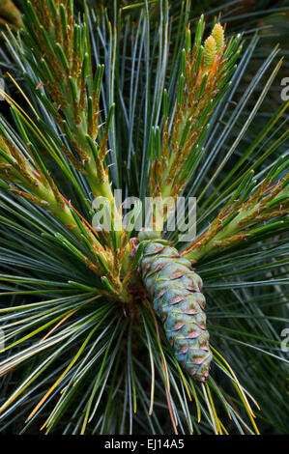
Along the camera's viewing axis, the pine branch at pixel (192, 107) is 14.4 in out.
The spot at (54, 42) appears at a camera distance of 12.8 in.
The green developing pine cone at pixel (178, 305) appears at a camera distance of 13.9 in.
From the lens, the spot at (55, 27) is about 12.7 in away.
